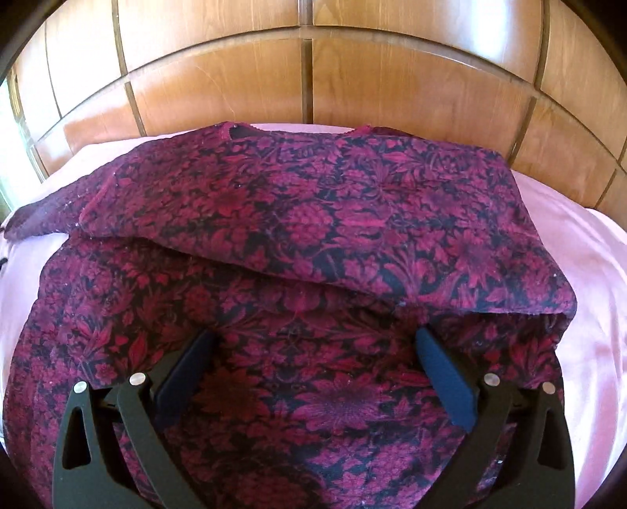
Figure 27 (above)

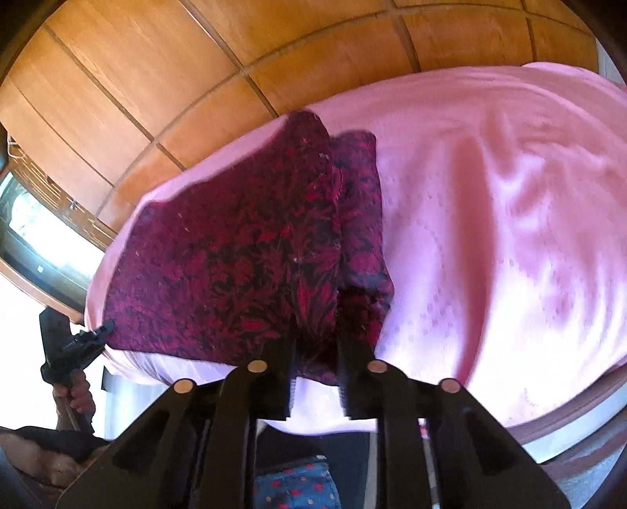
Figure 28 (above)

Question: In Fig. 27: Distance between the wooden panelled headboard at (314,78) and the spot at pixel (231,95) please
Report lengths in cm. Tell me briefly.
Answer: I get 15.0cm.

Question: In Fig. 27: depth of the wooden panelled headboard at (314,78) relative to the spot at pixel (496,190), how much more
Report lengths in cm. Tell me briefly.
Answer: By about 17.1cm.

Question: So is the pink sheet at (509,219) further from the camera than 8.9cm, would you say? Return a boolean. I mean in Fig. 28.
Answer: true

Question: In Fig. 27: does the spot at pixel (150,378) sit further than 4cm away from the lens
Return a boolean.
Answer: true

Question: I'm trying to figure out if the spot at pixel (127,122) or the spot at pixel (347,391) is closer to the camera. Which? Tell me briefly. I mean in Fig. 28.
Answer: That's the spot at pixel (347,391).

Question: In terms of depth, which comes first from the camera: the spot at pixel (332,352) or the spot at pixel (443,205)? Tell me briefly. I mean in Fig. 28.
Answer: Closer: the spot at pixel (332,352)

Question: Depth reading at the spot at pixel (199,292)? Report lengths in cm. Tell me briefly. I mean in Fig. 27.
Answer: Maybe 13.1cm.

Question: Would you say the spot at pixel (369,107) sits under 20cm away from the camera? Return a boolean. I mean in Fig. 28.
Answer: false

